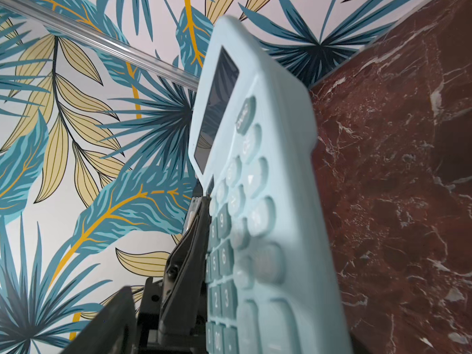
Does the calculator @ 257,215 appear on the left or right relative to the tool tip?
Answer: Right
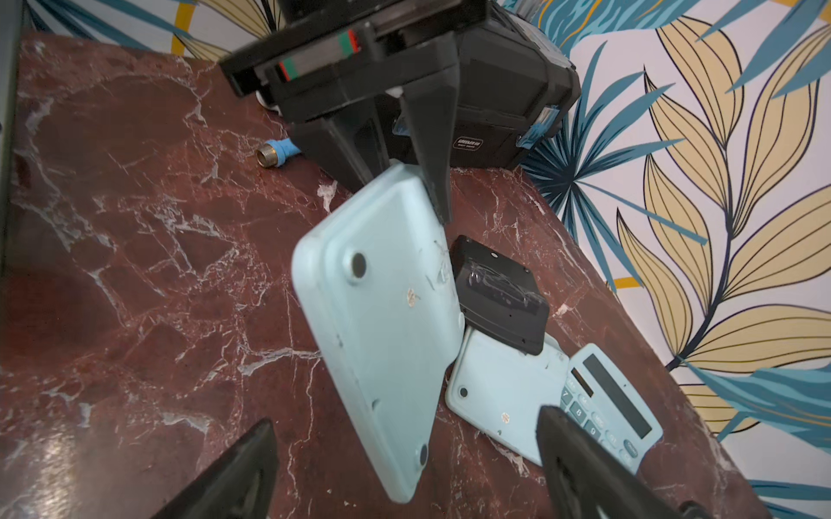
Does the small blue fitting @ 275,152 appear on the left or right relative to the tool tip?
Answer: Left
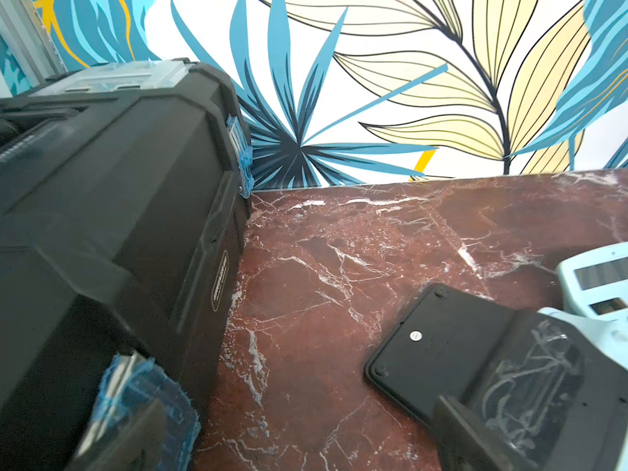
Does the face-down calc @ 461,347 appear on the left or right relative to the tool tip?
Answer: Right
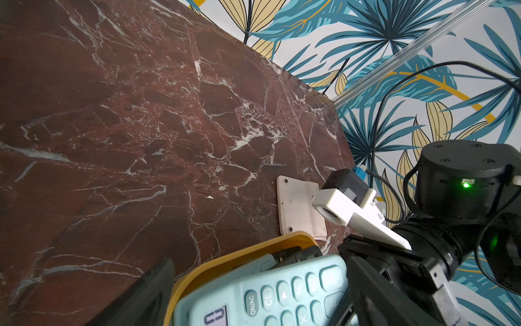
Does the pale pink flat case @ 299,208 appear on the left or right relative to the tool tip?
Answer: Right
